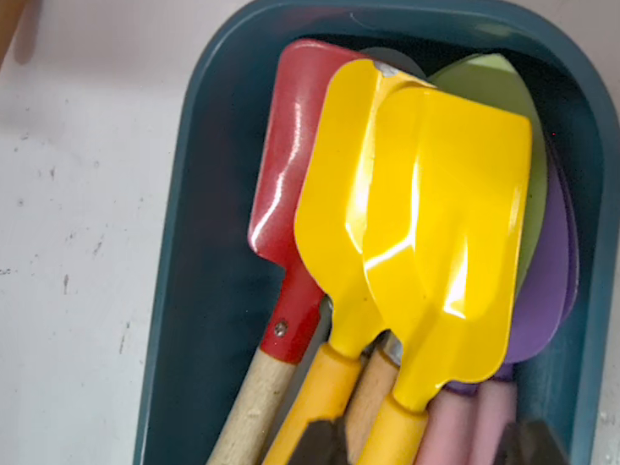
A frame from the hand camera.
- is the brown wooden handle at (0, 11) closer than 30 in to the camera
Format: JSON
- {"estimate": true}
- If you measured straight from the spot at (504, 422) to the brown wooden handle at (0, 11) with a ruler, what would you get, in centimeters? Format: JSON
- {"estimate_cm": 36.2}
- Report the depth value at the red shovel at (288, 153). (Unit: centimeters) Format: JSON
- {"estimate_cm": 23.6}
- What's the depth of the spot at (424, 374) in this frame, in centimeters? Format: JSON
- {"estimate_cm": 20.4}
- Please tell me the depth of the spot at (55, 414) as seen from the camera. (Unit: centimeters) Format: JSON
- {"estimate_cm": 40.5}
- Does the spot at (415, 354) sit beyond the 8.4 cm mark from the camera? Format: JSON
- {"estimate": true}
